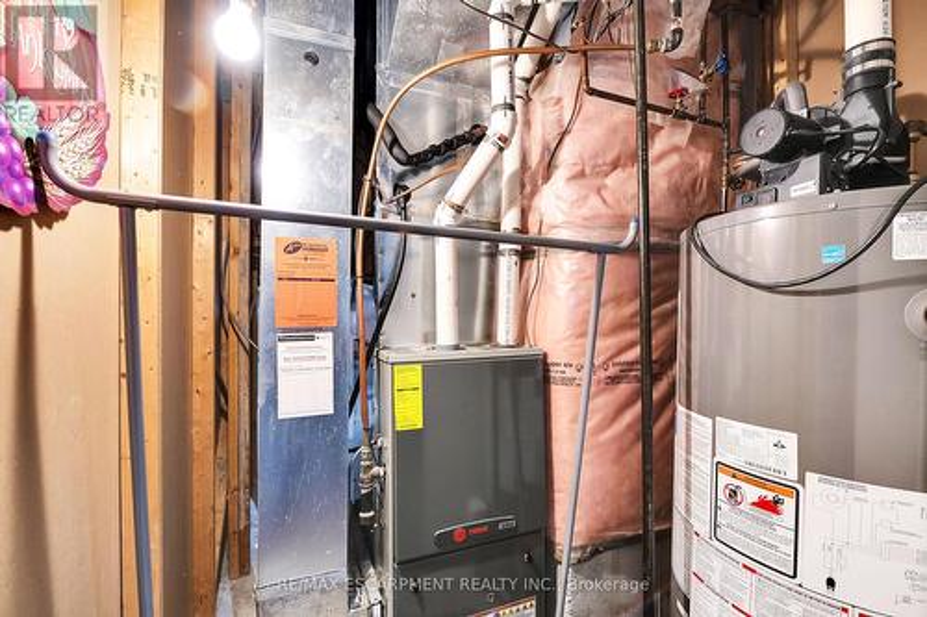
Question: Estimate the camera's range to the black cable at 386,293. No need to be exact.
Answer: 936 millimetres

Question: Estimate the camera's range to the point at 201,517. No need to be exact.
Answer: 896 millimetres

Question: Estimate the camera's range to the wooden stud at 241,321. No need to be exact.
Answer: 1013 millimetres

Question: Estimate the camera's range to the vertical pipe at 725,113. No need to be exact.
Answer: 891 millimetres

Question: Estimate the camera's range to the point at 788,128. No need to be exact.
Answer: 544 millimetres

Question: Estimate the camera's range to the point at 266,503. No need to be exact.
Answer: 780 millimetres

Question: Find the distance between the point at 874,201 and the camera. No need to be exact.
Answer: 466 millimetres

